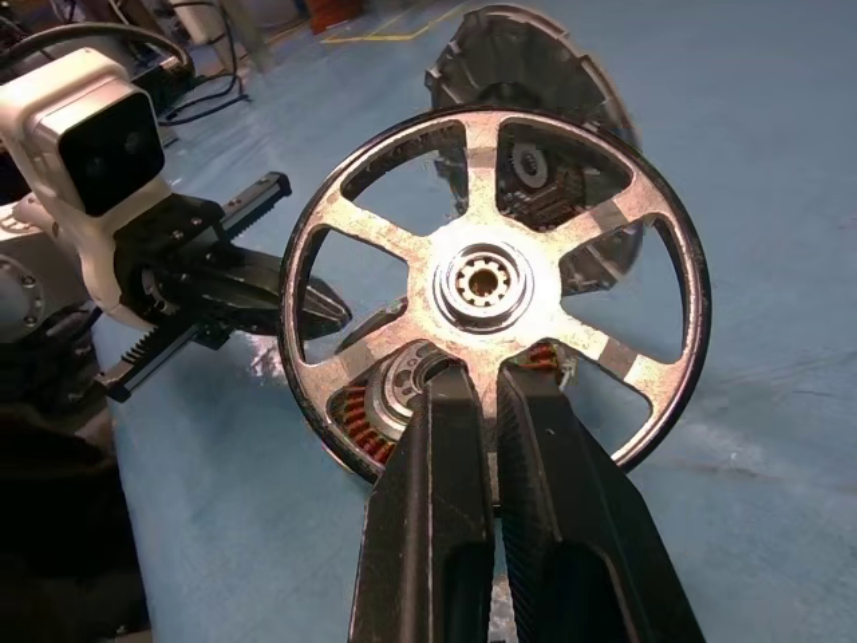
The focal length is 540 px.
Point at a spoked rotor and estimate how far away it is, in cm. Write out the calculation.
Location: (480, 307)
Opposite edges: (283, 299), (707, 281)
Size in pixels = sqrt((707 - 283)^2 + (299 - 281)^2) = 424 px
Actual size: about 7.7 cm
Depth = focal length * actual size / size in pixels = 540 * 7.7 / 424 = 9.8 cm
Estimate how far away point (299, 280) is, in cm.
10.3
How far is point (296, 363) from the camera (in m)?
0.100
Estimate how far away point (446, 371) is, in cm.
9.1
